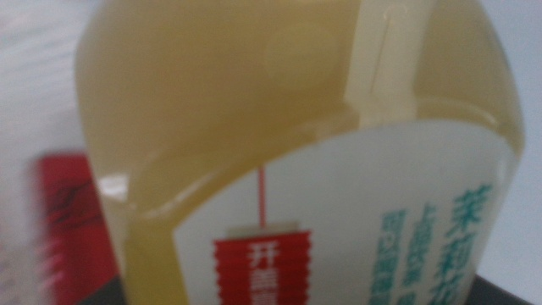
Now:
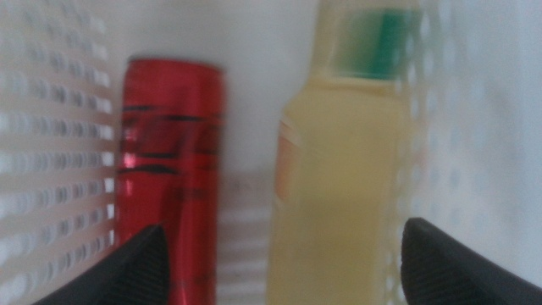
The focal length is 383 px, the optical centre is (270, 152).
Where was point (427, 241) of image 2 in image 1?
on the gripper
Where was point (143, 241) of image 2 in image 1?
on the gripper
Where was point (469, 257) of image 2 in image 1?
on the gripper
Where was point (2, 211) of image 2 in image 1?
out of view
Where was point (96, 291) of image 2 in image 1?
on the gripper
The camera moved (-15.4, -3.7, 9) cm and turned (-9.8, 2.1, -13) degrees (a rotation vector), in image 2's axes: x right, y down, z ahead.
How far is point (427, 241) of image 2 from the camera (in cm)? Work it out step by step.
Same point in image 1: it moves with the camera, so can't triangulate
Estimated depth ≈ 10.1 cm
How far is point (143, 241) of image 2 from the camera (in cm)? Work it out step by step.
Same point in image 1: it moves with the camera, so can't triangulate
Estimated depth ≈ 10.4 cm
